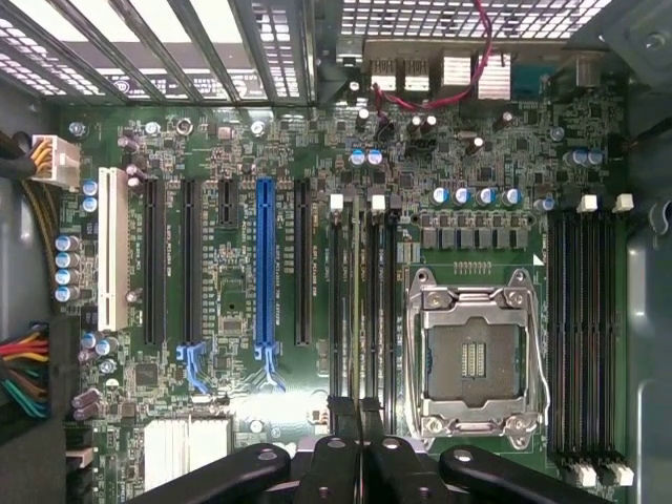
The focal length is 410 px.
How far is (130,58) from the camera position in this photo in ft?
0.583

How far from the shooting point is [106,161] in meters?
0.228

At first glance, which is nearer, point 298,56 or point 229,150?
point 298,56

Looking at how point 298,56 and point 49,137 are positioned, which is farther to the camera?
point 49,137

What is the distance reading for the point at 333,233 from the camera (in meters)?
0.229

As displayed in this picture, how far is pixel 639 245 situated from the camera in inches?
9.06

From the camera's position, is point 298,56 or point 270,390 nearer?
point 298,56

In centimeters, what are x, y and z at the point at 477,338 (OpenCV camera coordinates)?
(7.9, 4.6, 23.1)

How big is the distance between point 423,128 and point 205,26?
0.124 meters

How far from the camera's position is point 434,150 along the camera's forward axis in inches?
9.15

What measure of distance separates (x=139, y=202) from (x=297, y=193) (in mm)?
88

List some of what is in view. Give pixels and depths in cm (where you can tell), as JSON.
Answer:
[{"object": "ram", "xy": [357, 305]}, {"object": "empty processor socket", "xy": [473, 356], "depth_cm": 23.1}]

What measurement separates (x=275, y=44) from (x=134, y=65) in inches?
2.76

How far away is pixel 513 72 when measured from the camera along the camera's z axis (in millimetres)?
222

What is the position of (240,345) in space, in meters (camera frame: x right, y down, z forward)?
(-0.052, 0.050, 0.230)

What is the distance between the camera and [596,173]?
237 millimetres

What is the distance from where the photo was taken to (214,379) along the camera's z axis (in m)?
0.229

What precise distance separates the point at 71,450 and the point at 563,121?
0.331 meters
